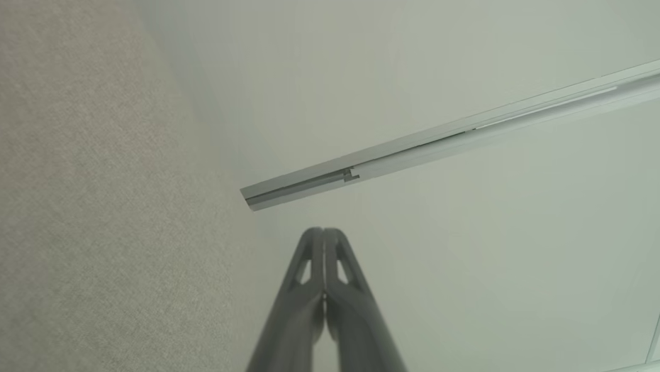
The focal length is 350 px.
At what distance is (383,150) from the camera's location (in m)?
0.74

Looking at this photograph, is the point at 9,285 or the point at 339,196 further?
the point at 339,196

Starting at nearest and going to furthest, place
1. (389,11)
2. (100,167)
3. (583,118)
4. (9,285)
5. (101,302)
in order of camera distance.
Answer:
1. (9,285)
2. (101,302)
3. (100,167)
4. (389,11)
5. (583,118)

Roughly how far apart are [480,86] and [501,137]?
0.390 feet

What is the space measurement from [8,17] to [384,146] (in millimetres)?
620

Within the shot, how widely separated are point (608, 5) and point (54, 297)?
2.743 ft

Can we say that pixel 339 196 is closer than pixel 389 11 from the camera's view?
No

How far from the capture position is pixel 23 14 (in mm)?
197

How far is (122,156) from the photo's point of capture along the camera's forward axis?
24.0 centimetres

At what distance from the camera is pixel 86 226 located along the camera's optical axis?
7.53 inches

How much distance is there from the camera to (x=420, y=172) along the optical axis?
2.505 feet

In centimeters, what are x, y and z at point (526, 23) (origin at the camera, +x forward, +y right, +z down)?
(61.8, 34.1, -28.1)

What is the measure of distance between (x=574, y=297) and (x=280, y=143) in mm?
907

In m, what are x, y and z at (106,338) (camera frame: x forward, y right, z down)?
(0.178, -0.120, 0.082)

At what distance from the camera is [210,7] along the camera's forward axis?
0.59 metres

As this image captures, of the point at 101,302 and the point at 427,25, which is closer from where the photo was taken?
the point at 101,302

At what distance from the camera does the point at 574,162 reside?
2.448ft

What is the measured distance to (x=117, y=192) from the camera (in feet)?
0.73

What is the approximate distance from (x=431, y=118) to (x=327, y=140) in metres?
0.21

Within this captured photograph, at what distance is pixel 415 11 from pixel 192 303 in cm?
57.5

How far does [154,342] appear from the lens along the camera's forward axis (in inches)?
8.21

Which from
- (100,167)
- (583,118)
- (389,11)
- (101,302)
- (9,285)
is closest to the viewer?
(9,285)

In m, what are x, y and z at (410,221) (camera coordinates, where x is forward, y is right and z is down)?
(0.826, 0.194, 0.087)
